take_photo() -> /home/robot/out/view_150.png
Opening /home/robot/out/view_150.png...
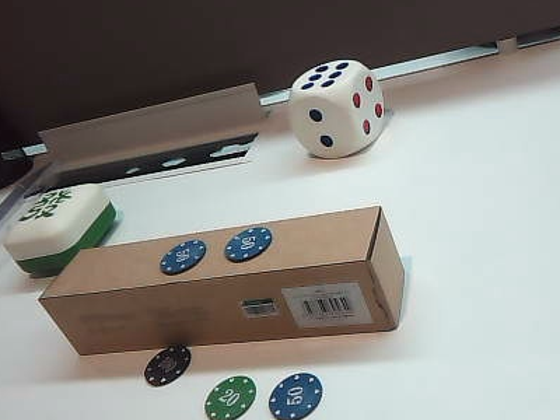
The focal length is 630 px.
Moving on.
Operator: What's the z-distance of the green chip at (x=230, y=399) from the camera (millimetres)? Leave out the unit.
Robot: 465
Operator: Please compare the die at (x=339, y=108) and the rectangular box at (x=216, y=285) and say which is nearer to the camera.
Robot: rectangular box
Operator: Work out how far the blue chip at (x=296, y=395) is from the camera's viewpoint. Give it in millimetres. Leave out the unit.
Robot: 441
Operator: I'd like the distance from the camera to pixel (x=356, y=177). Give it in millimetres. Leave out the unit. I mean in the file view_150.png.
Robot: 656
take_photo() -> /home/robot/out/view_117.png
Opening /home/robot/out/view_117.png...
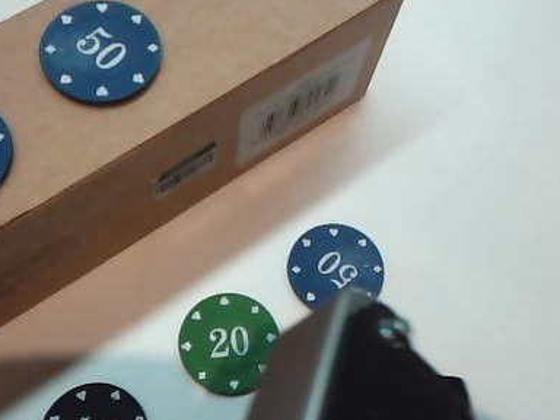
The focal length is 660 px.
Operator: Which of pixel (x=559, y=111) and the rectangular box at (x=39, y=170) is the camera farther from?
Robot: pixel (x=559, y=111)
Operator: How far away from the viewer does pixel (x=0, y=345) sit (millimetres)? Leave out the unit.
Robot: 239
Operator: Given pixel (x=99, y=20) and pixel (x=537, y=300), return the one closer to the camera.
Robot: pixel (x=99, y=20)
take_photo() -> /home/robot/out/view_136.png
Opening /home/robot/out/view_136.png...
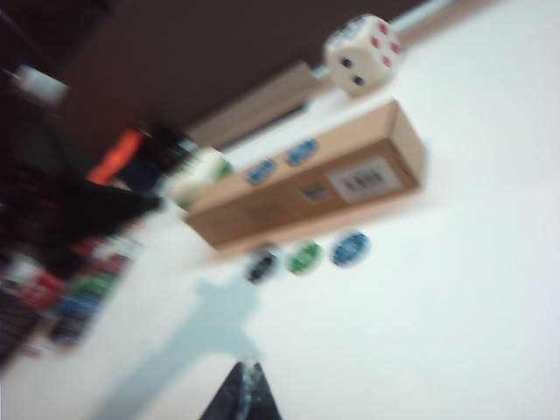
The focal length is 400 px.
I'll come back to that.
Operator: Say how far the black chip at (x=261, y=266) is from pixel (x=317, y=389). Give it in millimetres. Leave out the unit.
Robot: 176
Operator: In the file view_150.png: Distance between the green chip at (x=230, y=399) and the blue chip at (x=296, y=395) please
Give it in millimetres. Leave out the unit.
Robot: 53
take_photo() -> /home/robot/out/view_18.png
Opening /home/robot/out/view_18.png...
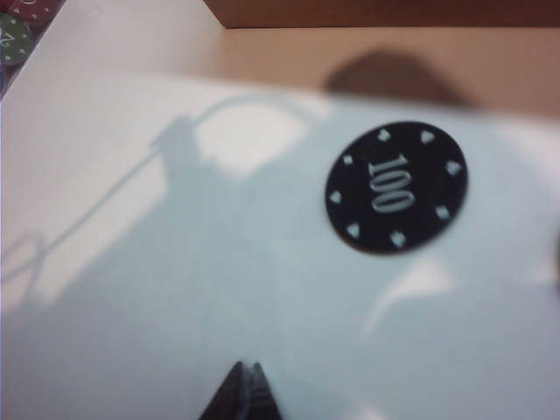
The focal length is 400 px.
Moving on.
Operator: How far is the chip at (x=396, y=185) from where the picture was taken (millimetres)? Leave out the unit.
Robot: 110
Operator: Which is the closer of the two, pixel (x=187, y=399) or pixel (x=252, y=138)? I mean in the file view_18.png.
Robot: pixel (x=187, y=399)
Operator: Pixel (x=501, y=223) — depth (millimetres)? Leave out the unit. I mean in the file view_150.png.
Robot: 508
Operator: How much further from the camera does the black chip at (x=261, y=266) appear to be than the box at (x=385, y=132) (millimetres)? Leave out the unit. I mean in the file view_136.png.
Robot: 96
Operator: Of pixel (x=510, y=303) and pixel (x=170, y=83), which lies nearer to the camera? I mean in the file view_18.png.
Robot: pixel (x=510, y=303)
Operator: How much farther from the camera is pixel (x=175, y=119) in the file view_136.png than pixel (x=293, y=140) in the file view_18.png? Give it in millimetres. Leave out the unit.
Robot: 852
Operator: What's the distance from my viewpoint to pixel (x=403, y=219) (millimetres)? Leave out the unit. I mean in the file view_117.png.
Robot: 280
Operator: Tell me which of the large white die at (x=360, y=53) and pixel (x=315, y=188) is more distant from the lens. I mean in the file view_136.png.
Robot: large white die at (x=360, y=53)
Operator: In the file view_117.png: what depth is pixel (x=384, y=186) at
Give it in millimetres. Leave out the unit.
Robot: 285
